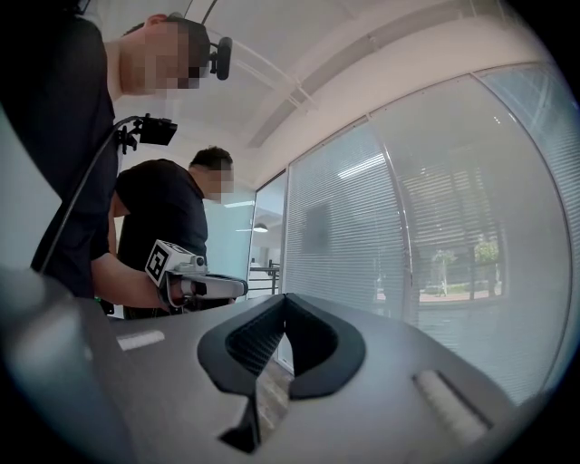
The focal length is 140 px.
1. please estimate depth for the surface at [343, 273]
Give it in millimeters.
Roughly 867 mm.
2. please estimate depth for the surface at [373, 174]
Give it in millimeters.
Roughly 816 mm.
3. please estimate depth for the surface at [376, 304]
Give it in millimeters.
Roughly 651 mm.
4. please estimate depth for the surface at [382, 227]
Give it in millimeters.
Roughly 724 mm.
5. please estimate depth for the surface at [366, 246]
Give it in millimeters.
Roughly 784 mm.
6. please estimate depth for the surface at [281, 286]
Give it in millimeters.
Roughly 1302 mm.
